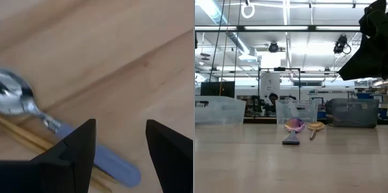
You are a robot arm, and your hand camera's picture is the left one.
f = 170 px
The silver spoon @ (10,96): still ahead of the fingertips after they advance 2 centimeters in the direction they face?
yes
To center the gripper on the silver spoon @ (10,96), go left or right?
Left, as far as I can tell.
